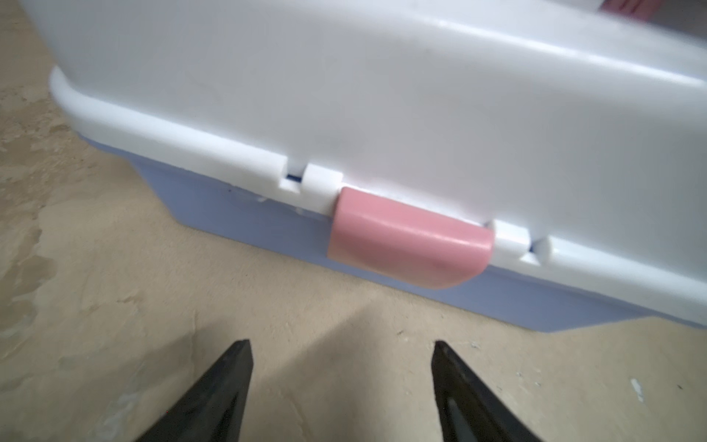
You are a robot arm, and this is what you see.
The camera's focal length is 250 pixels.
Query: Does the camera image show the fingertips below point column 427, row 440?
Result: no
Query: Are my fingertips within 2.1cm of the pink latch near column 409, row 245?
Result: no
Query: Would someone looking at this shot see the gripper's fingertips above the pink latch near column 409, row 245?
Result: no
